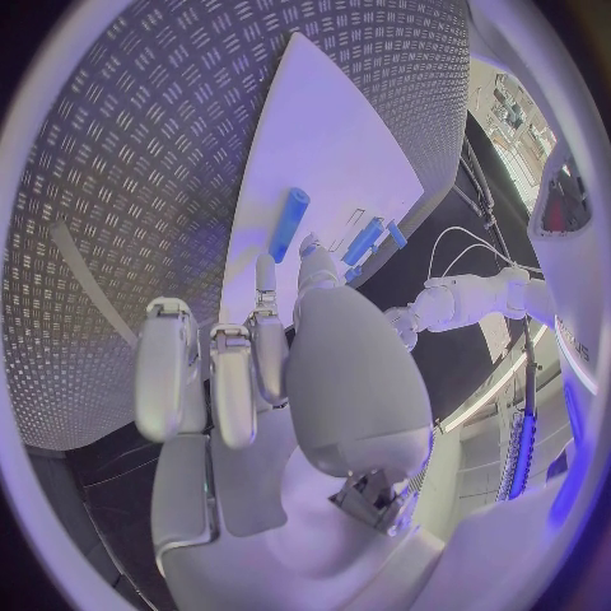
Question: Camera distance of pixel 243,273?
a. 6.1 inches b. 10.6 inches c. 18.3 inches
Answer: a

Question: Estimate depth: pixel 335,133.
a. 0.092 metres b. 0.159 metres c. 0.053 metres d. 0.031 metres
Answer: a

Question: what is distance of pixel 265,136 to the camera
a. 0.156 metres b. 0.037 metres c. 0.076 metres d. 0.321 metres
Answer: c

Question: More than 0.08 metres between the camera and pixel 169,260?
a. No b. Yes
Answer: b

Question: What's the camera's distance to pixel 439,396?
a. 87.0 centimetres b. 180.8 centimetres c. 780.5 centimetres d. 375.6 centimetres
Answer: a

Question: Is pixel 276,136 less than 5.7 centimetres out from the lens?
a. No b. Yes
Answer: a

